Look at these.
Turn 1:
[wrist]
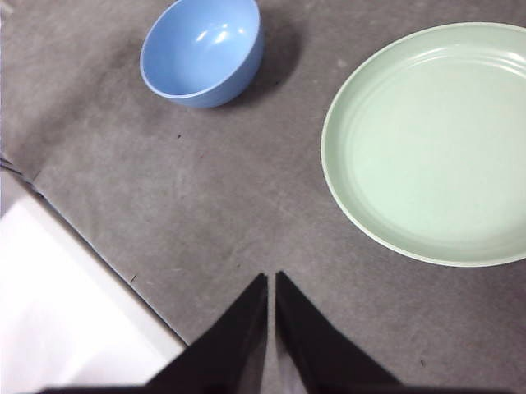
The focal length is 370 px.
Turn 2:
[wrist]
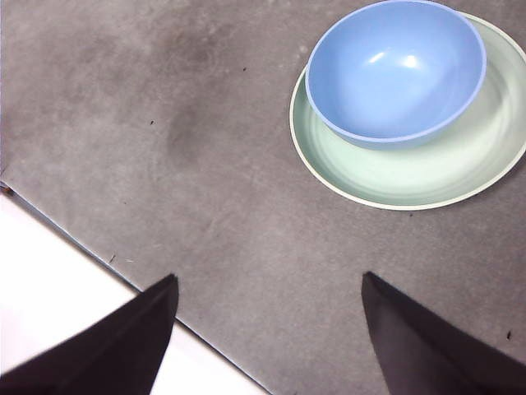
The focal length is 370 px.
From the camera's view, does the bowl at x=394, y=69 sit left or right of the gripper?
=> right
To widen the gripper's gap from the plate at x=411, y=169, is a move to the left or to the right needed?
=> left
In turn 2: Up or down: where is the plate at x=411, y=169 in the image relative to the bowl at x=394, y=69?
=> down
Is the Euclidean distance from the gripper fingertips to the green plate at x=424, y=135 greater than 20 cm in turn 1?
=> yes
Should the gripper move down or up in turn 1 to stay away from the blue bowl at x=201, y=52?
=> down
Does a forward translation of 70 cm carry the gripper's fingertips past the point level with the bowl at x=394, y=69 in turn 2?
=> yes
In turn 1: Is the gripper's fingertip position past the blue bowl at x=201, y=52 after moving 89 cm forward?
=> yes
